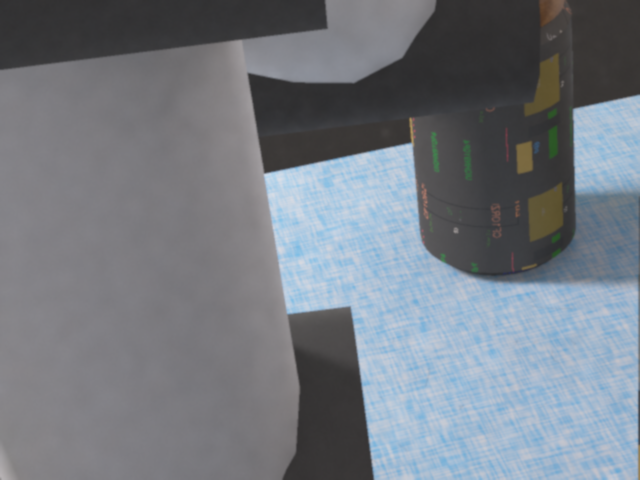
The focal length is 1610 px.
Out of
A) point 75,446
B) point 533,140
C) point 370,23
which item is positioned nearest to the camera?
point 75,446

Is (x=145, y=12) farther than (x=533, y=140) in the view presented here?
No

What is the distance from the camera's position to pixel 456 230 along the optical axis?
0.775 metres

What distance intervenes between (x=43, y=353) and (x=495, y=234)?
474mm

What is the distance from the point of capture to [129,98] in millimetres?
271

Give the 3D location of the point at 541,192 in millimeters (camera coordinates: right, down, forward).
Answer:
(105, -22, 761)

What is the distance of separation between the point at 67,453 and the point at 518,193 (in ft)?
1.446

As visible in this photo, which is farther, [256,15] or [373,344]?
[373,344]

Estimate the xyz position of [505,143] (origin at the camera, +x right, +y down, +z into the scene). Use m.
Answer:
(0.085, -0.044, 0.740)

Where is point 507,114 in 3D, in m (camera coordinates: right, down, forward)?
(0.085, -0.057, 0.732)

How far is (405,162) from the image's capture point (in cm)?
88.7

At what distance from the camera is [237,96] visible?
1.001 ft

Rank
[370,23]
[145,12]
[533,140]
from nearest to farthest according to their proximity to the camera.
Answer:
[145,12], [370,23], [533,140]

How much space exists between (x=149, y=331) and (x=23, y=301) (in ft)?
0.089

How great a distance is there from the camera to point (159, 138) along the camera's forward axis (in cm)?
28.2

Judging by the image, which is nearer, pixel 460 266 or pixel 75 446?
pixel 75 446

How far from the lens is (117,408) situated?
1.092 feet

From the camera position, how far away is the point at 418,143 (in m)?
0.768

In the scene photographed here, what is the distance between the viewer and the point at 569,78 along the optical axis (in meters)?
0.748

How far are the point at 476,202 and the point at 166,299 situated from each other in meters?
0.460

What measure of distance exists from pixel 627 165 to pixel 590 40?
36.9cm

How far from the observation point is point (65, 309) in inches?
11.99

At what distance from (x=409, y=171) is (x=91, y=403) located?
0.561m
